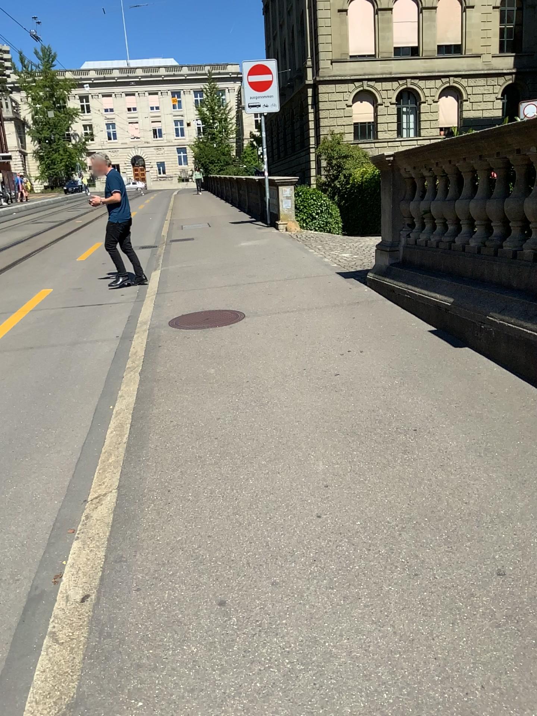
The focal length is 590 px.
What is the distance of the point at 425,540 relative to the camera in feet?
7.18

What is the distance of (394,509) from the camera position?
2.39 meters

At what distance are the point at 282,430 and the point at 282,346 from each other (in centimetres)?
141

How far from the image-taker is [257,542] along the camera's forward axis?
226 cm

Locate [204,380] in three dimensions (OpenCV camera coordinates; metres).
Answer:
(-0.44, 0.16, 3.99)

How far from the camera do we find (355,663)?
66.3 inches

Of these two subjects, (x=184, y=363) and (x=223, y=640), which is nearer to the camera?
(x=223, y=640)

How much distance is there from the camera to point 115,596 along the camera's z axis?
2.05 meters

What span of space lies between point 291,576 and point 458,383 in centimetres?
196

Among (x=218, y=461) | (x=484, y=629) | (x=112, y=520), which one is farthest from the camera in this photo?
(x=218, y=461)

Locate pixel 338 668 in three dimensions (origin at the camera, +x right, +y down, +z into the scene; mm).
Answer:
(193, 879, 1672)

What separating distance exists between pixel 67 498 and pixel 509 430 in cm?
217

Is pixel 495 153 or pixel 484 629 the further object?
pixel 495 153

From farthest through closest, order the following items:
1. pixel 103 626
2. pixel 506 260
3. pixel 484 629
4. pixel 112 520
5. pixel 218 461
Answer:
pixel 506 260 → pixel 218 461 → pixel 112 520 → pixel 103 626 → pixel 484 629

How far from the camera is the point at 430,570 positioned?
2.02 meters

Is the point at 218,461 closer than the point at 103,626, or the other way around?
the point at 103,626

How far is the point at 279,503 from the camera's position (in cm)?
251

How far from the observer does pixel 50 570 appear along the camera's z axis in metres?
2.34

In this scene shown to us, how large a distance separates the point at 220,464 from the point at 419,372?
1.59 m

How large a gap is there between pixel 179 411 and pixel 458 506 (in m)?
1.77

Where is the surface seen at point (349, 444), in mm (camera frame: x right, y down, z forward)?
(398, 442, 2959)

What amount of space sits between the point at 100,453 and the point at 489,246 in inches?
121

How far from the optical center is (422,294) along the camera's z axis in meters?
4.91
